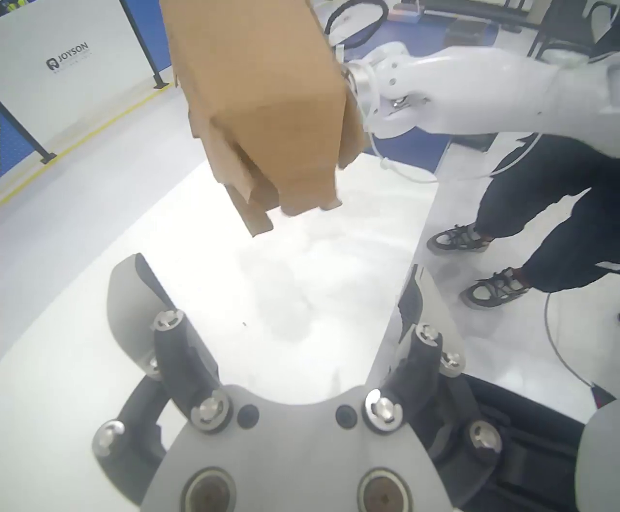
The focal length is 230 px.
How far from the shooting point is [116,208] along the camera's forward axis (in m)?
1.64

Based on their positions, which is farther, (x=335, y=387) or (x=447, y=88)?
(x=335, y=387)

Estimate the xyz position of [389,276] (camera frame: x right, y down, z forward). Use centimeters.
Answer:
(16.1, 3.6, 42.1)

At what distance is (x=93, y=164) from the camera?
1.99 metres

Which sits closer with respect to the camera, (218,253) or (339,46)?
(339,46)

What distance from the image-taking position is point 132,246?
19.92 inches

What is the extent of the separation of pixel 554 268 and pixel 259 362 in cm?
87.8

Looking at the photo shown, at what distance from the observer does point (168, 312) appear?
0.08 meters

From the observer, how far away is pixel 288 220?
51.1 cm

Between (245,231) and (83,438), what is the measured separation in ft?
1.43

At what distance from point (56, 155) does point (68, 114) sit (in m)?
0.44

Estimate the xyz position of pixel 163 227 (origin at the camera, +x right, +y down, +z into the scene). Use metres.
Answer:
(-0.318, -0.068, 0.530)

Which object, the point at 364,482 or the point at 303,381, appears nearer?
the point at 364,482

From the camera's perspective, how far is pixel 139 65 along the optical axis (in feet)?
7.91

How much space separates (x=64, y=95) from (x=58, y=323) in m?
3.00

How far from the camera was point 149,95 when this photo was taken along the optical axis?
263.0 centimetres

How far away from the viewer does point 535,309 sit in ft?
3.25
